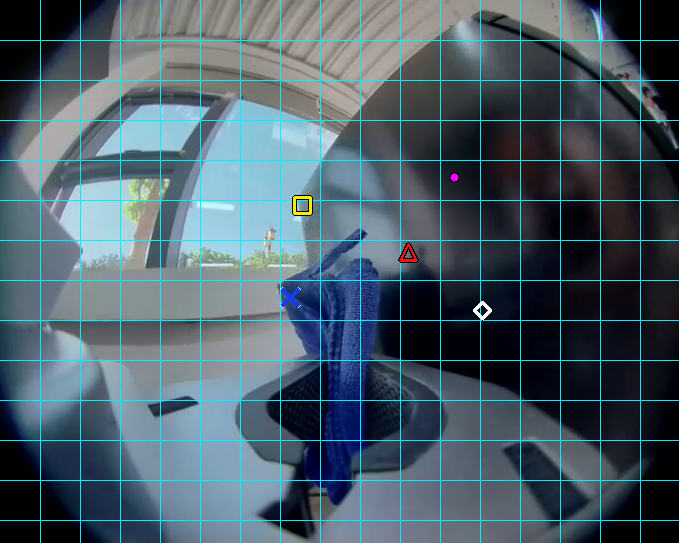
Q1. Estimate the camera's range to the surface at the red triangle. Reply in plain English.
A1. Estimated at 11.0 cm.

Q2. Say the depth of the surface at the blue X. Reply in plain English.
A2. That's 9.2 cm.

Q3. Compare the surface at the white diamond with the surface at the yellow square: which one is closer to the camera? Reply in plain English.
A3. That's the surface at the white diamond.

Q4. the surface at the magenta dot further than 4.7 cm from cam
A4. yes

